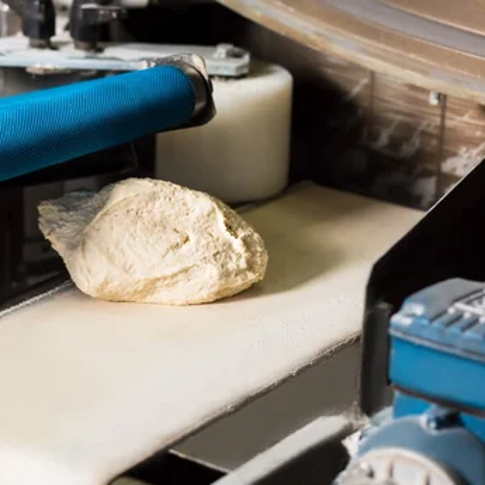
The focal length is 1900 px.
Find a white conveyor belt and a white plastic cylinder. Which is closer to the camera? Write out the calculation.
White conveyor belt: at (113, 371), depth ≈ 163.0 cm
White plastic cylinder: at (236, 139), depth ≈ 200.0 cm
Comparison: 163.0 < 200.0
Closer to the camera: white conveyor belt
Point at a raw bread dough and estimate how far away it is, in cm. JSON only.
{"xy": [153, 243], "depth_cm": 175.6}
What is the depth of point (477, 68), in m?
1.837
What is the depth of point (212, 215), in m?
1.798
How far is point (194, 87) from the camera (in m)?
1.861
